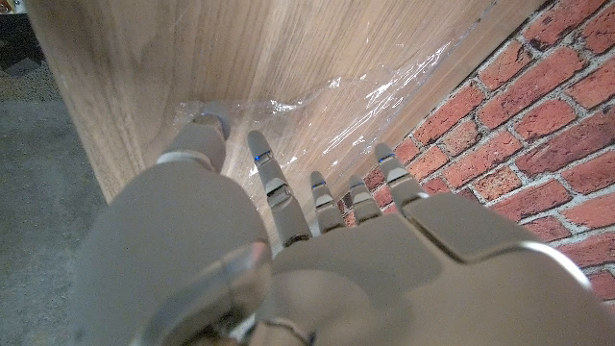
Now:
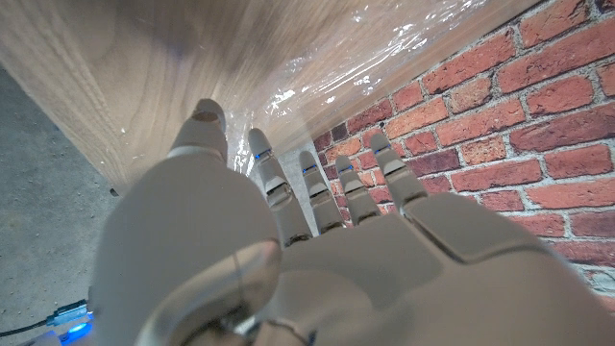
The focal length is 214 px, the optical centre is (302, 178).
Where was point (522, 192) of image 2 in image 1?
[559, 216]
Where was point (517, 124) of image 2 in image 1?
[517, 152]
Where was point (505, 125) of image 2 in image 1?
[507, 155]
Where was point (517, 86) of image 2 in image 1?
[501, 121]
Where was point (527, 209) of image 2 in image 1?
[574, 233]
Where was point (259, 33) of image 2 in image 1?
[264, 106]
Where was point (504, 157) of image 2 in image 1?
[521, 184]
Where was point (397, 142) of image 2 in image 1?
hidden
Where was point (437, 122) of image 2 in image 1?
[441, 167]
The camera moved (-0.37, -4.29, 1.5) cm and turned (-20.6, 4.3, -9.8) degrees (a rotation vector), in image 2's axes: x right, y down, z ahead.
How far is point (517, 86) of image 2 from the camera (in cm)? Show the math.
Match in image 1: (501, 121)
Lens distortion: small, but non-square pixels can throw off triangulation
Depth by eye ≈ 47.8 cm
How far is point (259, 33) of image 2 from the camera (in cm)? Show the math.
Match in image 1: (264, 106)
Lens distortion: small, but non-square pixels can throw off triangulation
Depth by eye ≈ 15.0 cm
